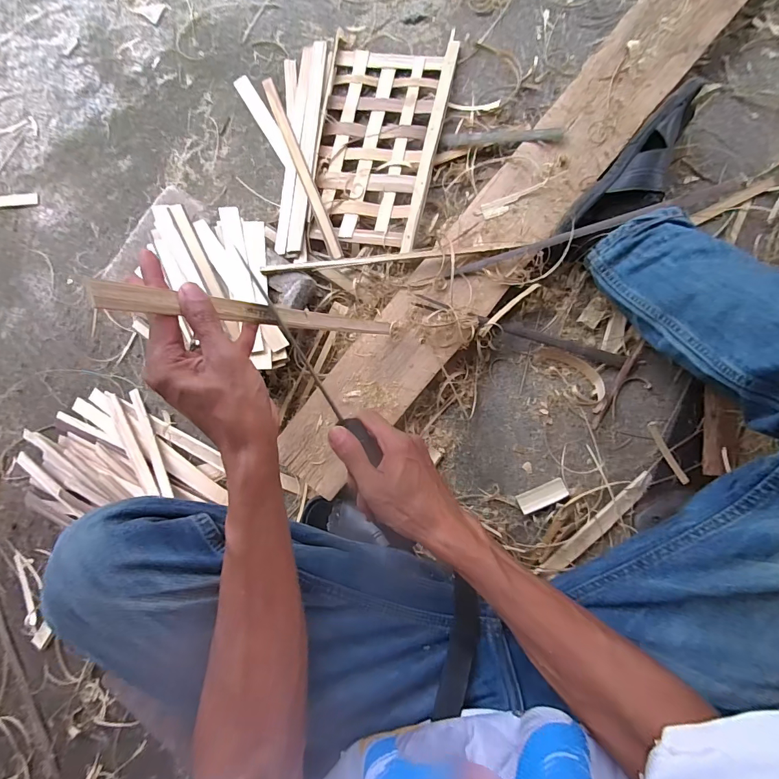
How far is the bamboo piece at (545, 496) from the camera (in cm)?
59.5
